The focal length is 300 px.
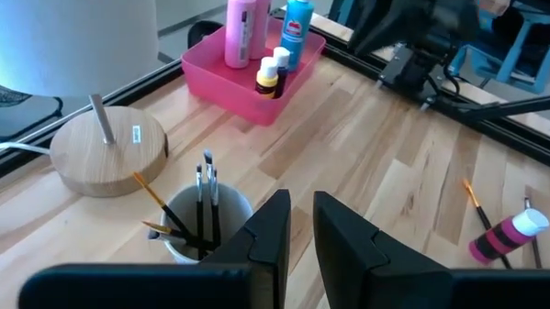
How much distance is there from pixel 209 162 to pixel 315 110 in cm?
33.3

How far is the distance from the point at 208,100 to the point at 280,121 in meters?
0.133

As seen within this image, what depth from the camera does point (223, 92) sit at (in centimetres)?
49.2

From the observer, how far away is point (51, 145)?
37.7 centimetres

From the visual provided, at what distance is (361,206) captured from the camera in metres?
0.437

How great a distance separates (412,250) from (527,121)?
0.799m

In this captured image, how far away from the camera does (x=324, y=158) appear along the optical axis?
48.9 cm

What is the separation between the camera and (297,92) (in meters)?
0.596

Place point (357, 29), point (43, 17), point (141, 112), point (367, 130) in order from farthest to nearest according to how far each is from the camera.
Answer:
point (367, 130)
point (141, 112)
point (357, 29)
point (43, 17)

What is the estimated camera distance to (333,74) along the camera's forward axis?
66.0cm

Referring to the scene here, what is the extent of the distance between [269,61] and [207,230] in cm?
28.2

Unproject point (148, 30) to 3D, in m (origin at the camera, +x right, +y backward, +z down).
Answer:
(-0.117, -0.274, -0.115)

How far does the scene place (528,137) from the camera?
60.3cm

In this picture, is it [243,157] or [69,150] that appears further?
[243,157]

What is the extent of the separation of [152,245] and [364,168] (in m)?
0.334

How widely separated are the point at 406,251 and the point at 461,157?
1.913 ft

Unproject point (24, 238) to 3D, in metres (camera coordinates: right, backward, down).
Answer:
(-0.281, -0.329, 0.095)

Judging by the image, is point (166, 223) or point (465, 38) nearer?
point (166, 223)

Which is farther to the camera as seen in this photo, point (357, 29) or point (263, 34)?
point (263, 34)

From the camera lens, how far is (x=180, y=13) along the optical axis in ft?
8.342

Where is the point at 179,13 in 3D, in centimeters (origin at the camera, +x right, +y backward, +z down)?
(-81.7, -253.9, -120.9)

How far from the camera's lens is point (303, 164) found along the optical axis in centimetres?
47.3

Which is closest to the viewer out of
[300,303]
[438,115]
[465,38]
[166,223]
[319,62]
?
[166,223]
